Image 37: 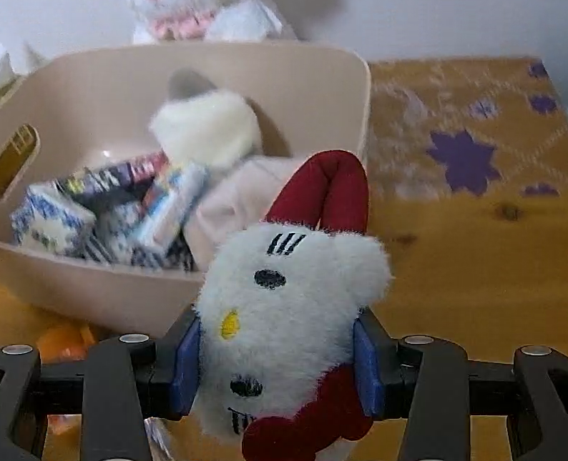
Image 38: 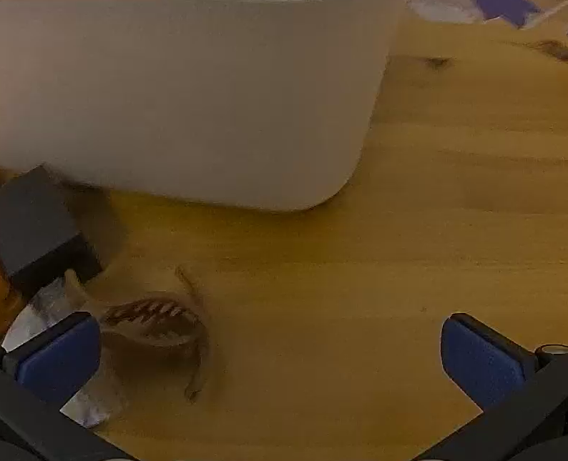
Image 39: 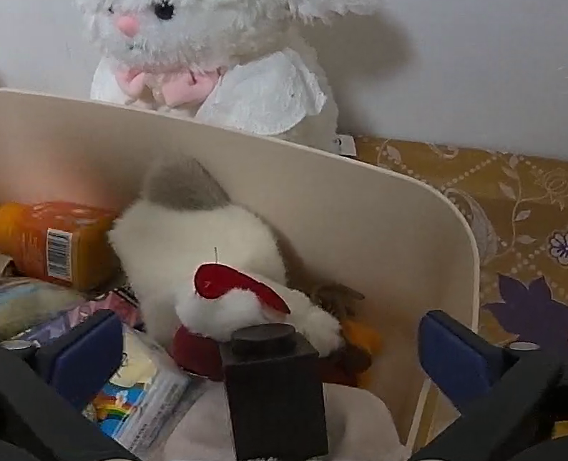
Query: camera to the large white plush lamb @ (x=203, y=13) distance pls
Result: 228 mm
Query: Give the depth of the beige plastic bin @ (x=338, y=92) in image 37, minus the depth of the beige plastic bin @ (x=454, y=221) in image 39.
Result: 173 mm
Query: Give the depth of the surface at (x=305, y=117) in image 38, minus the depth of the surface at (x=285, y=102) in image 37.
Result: -255 mm
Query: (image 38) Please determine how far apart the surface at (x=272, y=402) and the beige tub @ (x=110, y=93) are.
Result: 120 mm
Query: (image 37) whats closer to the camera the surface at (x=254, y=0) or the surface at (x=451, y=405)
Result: the surface at (x=451, y=405)
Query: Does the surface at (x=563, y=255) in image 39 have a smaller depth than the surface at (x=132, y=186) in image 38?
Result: no
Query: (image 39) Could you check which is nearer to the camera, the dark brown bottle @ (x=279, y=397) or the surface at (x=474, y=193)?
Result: the dark brown bottle @ (x=279, y=397)
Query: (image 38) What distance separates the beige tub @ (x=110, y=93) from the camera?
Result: 153 mm
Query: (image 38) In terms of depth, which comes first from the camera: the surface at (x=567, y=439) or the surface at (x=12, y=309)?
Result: the surface at (x=567, y=439)
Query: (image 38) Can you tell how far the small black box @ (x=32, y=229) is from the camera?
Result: 185 mm
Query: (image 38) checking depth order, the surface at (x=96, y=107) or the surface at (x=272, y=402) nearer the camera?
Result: the surface at (x=96, y=107)
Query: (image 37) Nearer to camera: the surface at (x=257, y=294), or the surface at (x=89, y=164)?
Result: the surface at (x=257, y=294)
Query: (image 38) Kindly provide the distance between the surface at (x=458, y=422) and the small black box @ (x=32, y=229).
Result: 175 mm
